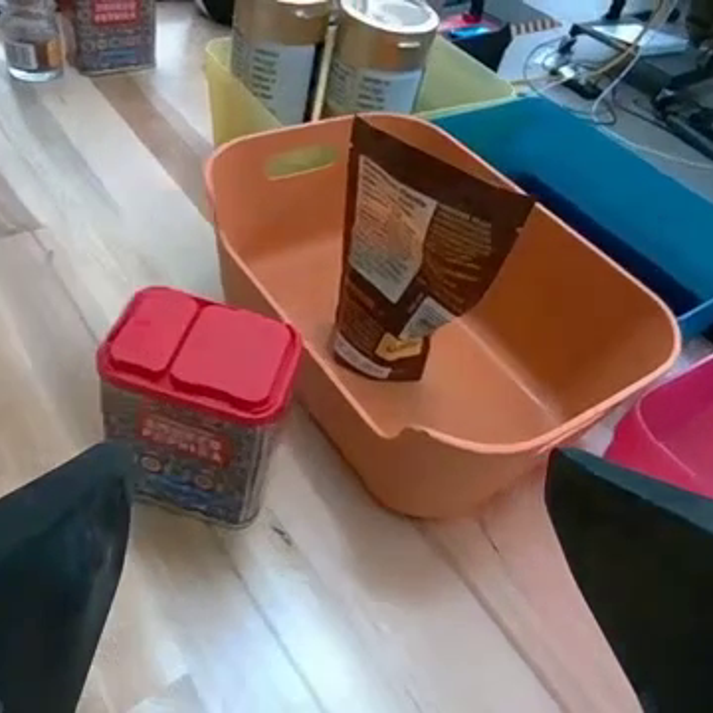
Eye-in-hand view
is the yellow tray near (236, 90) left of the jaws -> yes
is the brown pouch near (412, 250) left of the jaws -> no
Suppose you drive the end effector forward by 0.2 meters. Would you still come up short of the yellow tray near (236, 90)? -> yes
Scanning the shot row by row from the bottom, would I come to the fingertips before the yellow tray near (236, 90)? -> Yes.
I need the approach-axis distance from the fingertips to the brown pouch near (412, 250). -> Approx. 7.0 inches.
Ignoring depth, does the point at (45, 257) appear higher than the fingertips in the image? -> Yes.
